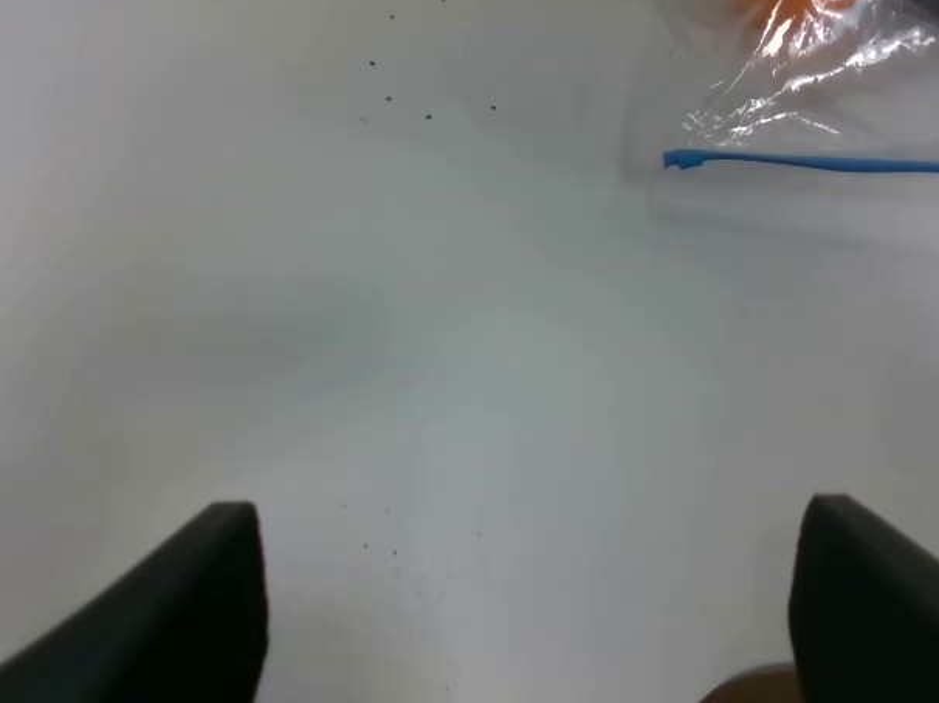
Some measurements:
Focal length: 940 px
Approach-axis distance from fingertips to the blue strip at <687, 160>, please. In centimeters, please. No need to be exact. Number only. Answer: 39
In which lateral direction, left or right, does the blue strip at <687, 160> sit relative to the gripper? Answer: right
